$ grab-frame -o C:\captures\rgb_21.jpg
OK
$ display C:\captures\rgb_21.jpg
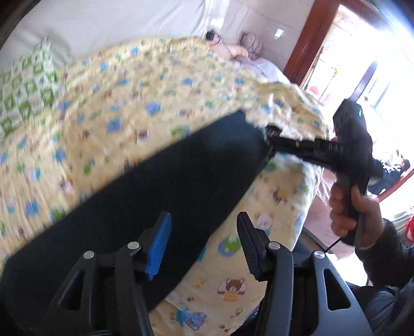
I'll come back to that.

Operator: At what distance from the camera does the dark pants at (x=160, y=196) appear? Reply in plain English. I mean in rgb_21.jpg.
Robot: Approximately 17.0 centimeters.
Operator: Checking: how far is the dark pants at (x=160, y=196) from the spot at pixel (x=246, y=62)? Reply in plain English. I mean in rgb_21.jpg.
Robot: They're about 118.5 centimeters apart.
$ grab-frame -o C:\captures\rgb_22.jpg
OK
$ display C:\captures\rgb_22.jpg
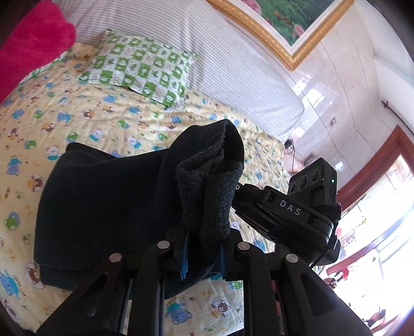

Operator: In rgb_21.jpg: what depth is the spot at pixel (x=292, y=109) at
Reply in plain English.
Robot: Depth: 35.7 centimeters.
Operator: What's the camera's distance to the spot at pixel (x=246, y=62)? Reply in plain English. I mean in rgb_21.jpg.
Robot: The spot at pixel (x=246, y=62) sits about 92.6 centimeters away.
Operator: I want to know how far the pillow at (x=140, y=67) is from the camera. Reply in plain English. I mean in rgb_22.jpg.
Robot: I'd say 35.7 centimeters.
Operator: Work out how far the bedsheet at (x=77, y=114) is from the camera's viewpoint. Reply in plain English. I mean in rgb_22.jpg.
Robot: Roughly 23.5 centimeters.
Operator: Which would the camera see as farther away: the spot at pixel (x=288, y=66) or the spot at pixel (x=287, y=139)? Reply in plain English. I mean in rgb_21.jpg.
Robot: The spot at pixel (x=288, y=66), it's more distant.
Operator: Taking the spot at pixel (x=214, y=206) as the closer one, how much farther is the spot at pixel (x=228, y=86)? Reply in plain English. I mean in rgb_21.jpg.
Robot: My estimate is 18.5 centimeters.
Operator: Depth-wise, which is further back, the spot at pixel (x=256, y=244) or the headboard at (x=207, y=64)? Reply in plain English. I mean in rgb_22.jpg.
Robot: the headboard at (x=207, y=64)
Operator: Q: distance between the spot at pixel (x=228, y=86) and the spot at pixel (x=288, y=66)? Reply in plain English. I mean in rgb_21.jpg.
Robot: That's roughly 158.0 centimeters.
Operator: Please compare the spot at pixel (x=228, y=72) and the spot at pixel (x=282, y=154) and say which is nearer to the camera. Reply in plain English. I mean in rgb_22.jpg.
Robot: The nearer one is the spot at pixel (x=228, y=72).
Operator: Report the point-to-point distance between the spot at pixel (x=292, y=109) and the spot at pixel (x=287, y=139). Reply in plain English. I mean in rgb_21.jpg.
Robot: Looks like 23.5 centimeters.
